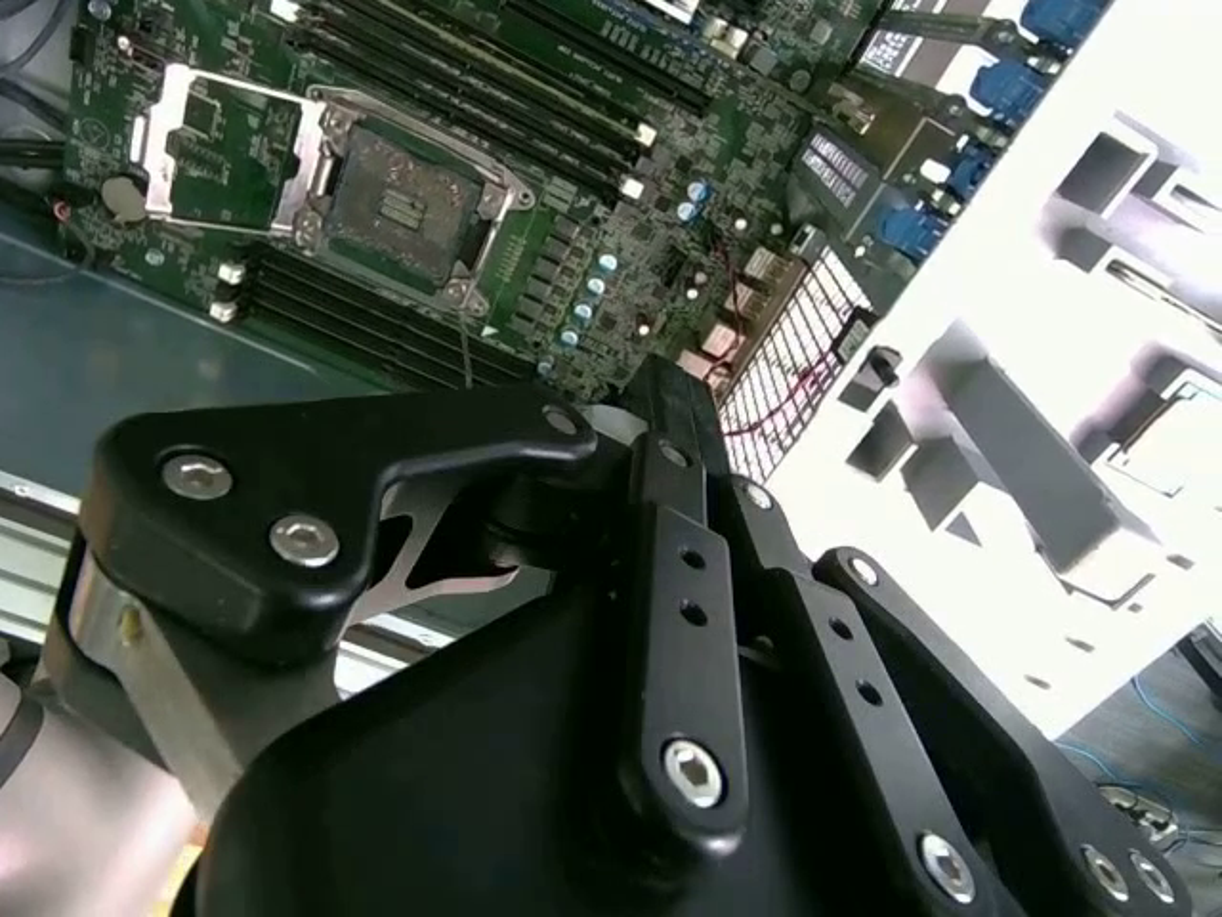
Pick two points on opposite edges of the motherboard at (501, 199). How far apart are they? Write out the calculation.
Actual size ≈ 31.7 cm
Edges: (77, 199), (787, 199)
Size in the image = 787 − 77 = 710 px
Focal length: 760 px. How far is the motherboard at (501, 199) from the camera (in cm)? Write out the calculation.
Depth = focal length × actual size ÷ size in the image = 760 × 31.7 ÷ 710 = 33.9 cm
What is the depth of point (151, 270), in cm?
35.7
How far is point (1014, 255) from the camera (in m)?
0.350
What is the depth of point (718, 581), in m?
0.090
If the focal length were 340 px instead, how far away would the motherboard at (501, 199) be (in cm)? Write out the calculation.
Depth = focal length × actual size ÷ size in the image = 340 × 31.7 ÷ 710 = 15.2 cm
